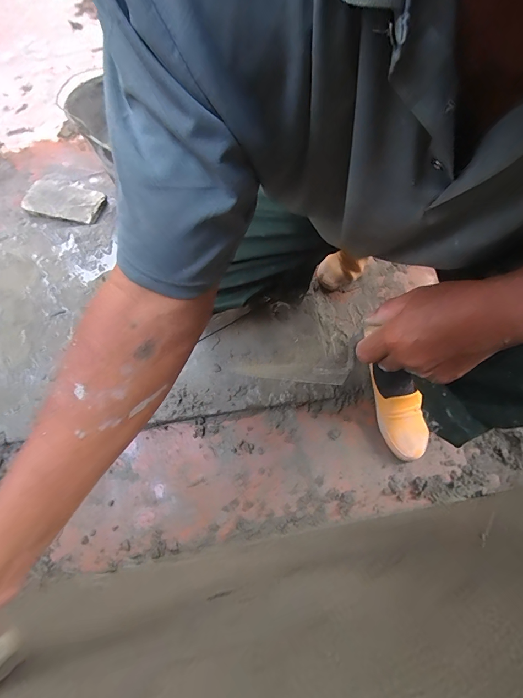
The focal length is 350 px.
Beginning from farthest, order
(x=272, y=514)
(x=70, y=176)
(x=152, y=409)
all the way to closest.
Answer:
(x=70, y=176) → (x=272, y=514) → (x=152, y=409)

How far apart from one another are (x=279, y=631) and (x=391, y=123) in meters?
0.370

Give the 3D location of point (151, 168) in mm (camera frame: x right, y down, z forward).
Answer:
(-65, -107, 206)

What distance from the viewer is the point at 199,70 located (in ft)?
0.554

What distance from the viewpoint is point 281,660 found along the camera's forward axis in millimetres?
226

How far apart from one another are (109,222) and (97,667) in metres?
0.854

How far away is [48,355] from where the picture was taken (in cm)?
73.3

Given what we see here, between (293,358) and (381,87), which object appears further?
(293,358)

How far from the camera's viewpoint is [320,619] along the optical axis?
0.278m

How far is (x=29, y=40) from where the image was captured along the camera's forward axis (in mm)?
1101

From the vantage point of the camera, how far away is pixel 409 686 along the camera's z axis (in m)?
0.178

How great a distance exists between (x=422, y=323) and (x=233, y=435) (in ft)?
1.584

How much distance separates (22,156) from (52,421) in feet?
3.394

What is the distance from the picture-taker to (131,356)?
275mm

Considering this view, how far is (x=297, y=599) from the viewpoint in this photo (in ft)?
1.079

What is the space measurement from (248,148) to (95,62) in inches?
50.84

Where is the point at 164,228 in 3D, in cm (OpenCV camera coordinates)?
(-6.2, -7.7, 22.2)

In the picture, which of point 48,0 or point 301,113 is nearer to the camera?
point 301,113

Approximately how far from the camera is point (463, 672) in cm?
17.9

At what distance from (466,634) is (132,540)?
58.1 centimetres

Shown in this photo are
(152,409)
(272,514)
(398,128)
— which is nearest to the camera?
(398,128)

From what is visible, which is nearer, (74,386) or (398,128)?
(398,128)

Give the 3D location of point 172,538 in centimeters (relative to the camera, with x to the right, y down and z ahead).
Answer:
(-16.2, 34.6, 63.3)
